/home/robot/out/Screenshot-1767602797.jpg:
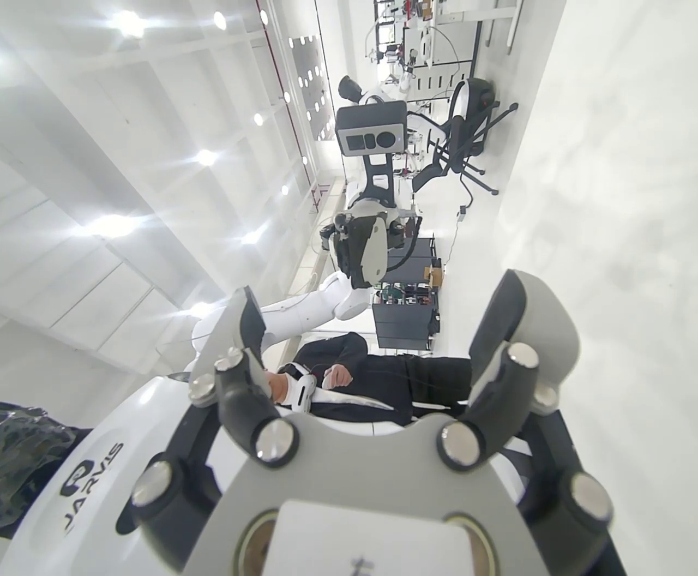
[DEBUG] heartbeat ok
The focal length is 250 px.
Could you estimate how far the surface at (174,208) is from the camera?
3.56 m
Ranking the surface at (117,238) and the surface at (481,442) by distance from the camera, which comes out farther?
the surface at (117,238)
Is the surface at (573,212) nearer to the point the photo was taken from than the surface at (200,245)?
yes
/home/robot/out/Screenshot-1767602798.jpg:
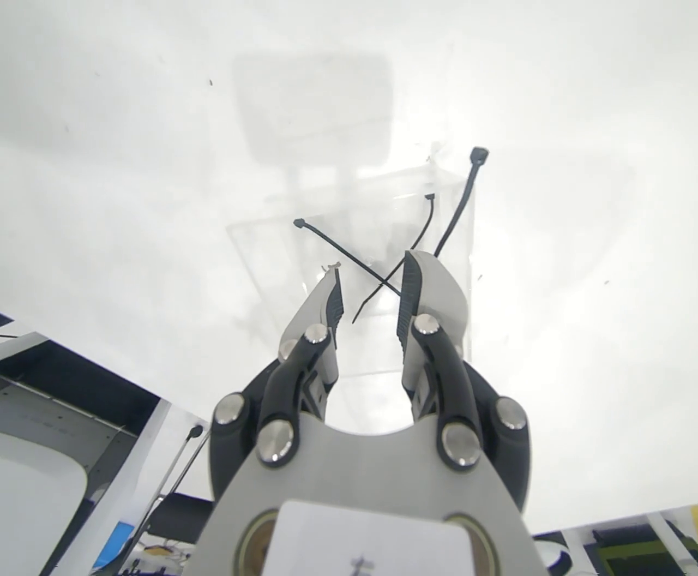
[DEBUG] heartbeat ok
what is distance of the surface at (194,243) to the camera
0.14 m
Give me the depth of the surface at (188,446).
1.36 m
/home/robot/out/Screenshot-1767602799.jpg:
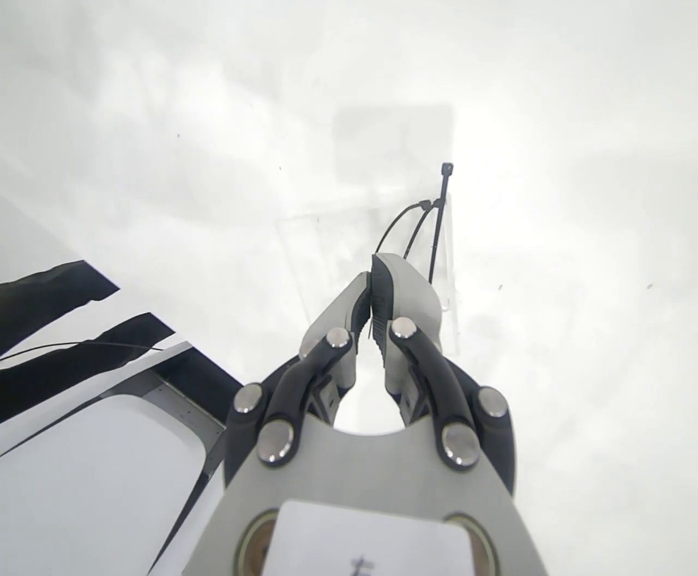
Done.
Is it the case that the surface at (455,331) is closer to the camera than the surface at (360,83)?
no
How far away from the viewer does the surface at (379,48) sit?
0.12 m
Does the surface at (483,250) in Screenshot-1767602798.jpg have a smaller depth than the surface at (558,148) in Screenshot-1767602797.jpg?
yes
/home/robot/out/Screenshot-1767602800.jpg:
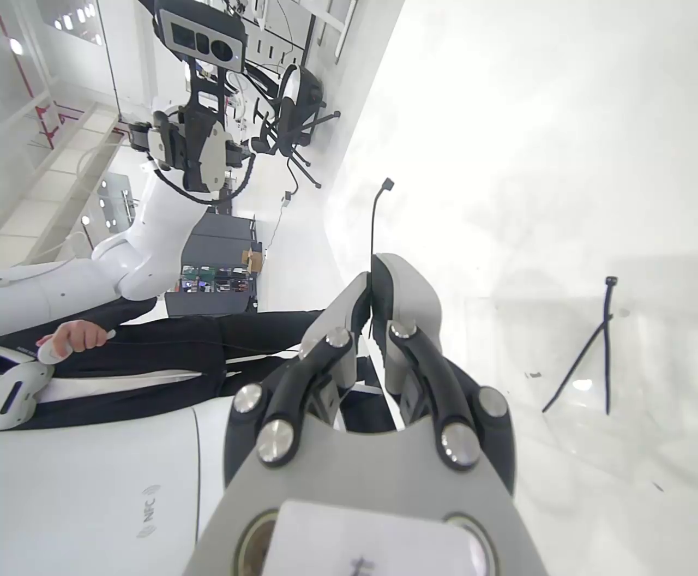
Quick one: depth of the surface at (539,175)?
0.20 m
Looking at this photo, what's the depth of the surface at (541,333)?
0.19 m
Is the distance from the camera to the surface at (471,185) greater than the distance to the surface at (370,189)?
no
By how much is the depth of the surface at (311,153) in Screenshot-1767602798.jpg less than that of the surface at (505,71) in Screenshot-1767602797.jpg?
1.90 m
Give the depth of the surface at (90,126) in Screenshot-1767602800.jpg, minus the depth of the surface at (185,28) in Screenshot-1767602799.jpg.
4.53 m
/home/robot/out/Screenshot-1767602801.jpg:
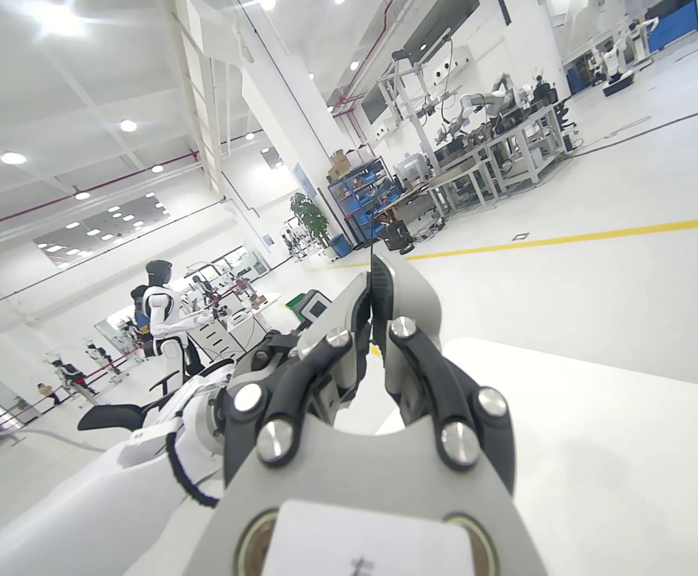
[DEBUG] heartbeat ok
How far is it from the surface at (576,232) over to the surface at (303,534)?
2.46 m
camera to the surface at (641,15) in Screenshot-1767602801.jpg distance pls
4.39 m
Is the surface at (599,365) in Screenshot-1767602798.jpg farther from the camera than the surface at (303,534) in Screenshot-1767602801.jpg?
yes
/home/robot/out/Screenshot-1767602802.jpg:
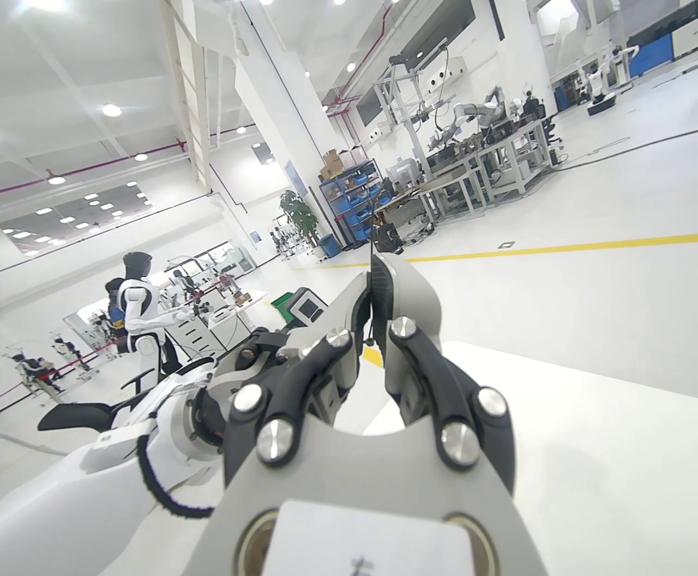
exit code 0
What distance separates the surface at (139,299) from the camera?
2.08 m
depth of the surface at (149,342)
2.15 m
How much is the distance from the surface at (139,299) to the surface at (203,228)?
5.28 m
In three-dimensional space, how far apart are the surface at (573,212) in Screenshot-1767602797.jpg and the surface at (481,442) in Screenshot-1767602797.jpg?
0.29 m
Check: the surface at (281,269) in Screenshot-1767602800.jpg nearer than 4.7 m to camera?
yes
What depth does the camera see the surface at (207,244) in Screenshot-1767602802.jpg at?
6.51 m
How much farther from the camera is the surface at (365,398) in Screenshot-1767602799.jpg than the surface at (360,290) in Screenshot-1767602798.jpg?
0.08 m
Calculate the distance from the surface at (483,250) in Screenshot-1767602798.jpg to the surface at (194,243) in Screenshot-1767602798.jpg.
0.17 m
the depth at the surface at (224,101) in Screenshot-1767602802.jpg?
5.66 m
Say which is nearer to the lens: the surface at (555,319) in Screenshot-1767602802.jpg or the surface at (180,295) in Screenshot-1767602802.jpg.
the surface at (555,319) in Screenshot-1767602802.jpg
